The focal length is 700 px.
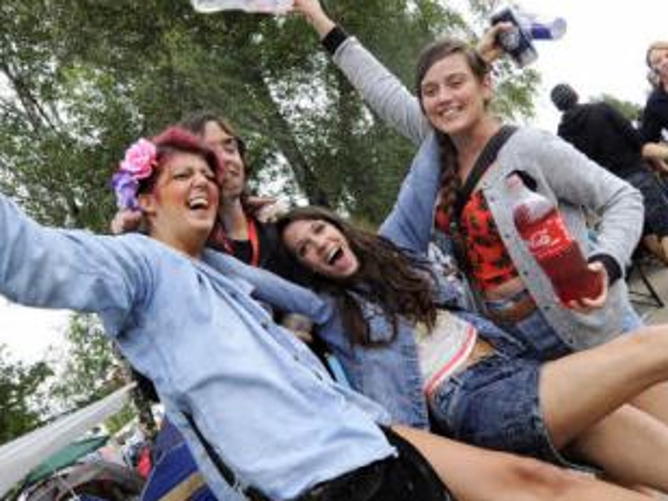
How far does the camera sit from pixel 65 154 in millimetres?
10684

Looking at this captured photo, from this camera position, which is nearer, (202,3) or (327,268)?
(327,268)

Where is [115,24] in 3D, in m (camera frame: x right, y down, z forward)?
(-3.38, -3.51, 11.77)

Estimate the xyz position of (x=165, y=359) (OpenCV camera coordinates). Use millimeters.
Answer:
(-363, 242, 1552)

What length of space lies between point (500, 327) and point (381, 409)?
0.70 metres

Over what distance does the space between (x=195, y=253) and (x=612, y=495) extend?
1199 mm

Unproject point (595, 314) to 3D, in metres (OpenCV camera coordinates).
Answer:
(0.80, 0.19, 2.05)

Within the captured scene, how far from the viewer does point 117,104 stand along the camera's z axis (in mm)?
10627

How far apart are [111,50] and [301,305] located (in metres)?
10.5

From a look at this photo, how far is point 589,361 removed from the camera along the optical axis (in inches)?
63.9

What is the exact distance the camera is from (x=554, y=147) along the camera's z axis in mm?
2269

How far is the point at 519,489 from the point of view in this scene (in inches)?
61.0

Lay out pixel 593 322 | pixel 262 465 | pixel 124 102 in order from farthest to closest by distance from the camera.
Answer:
pixel 124 102 → pixel 593 322 → pixel 262 465

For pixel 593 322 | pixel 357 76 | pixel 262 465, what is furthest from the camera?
pixel 357 76

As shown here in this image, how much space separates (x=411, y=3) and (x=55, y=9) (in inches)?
234

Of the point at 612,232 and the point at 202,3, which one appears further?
the point at 202,3

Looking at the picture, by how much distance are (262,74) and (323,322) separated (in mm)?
10866

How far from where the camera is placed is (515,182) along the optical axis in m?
2.20

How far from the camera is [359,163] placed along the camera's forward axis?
41.6 feet

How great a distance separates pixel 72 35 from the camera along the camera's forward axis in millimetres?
11741

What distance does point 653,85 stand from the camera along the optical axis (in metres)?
5.93

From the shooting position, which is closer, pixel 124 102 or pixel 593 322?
pixel 593 322

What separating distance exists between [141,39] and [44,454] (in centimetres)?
727
